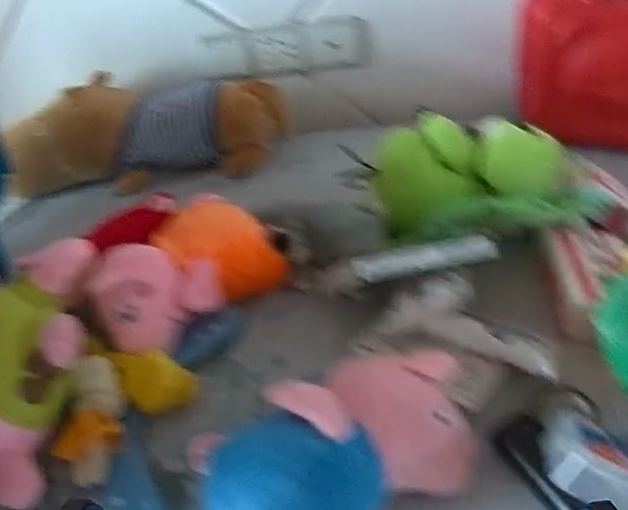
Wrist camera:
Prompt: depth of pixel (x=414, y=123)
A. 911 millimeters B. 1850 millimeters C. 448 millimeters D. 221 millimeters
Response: A. 911 millimeters

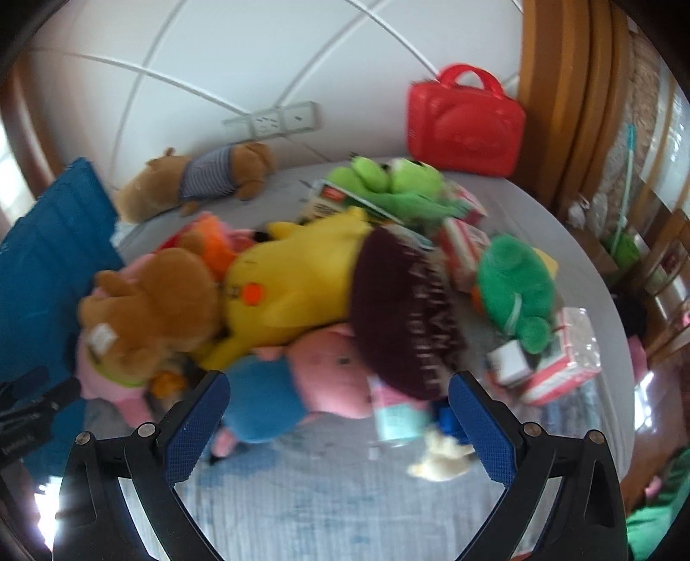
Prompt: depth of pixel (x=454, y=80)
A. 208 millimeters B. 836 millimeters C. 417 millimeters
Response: C. 417 millimeters

